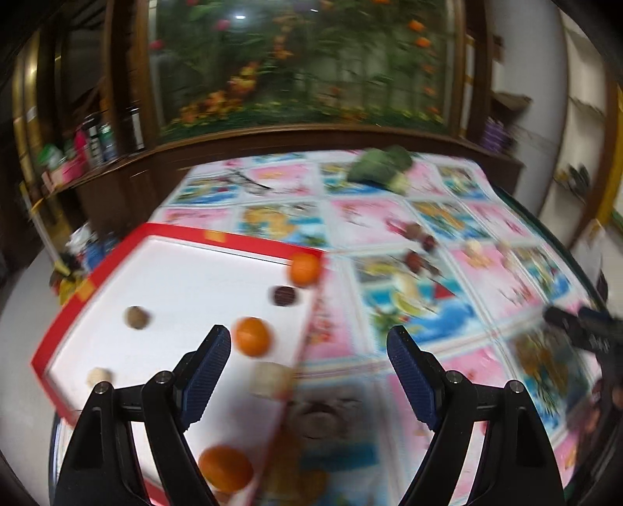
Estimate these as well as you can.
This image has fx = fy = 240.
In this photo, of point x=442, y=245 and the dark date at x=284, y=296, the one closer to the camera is the dark date at x=284, y=296.
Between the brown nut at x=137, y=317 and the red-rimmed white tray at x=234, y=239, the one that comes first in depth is the brown nut.
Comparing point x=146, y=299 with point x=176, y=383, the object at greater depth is point x=146, y=299.
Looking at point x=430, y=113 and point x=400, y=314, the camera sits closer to point x=400, y=314.
